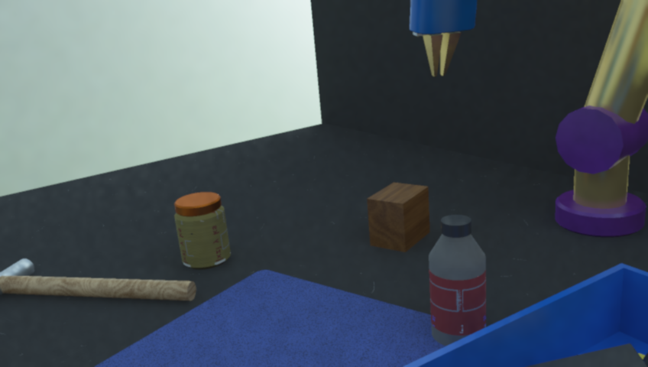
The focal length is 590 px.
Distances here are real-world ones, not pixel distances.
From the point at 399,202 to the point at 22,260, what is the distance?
55.9 centimetres

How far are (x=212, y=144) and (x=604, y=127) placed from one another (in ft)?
7.42

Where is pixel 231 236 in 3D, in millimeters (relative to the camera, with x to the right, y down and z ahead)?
(-149, 86, 962)

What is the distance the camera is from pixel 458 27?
3.153 ft

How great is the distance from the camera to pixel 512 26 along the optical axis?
3.680 ft

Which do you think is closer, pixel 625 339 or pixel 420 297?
pixel 625 339

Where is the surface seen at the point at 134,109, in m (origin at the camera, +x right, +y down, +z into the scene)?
(-0.887, -0.345, 2.774)

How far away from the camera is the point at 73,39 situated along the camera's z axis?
2657 mm

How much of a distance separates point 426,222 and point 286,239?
0.715 feet

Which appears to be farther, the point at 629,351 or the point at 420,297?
the point at 420,297

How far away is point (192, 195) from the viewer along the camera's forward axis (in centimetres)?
87.0

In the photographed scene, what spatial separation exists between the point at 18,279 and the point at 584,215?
791 mm

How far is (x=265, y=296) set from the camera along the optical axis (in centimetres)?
75.7

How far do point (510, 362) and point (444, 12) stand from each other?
0.60 metres

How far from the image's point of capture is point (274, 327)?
683 millimetres

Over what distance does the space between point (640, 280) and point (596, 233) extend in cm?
26.9

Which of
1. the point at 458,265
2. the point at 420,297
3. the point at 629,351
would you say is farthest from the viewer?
the point at 420,297

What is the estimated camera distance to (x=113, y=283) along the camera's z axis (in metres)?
0.78

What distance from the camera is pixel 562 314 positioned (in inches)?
21.70

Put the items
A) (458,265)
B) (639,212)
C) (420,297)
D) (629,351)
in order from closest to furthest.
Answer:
(629,351) → (458,265) → (420,297) → (639,212)

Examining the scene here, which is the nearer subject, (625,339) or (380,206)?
(625,339)

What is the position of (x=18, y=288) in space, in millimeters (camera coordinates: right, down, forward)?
(-418, 144, 812)

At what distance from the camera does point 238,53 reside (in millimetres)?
2750
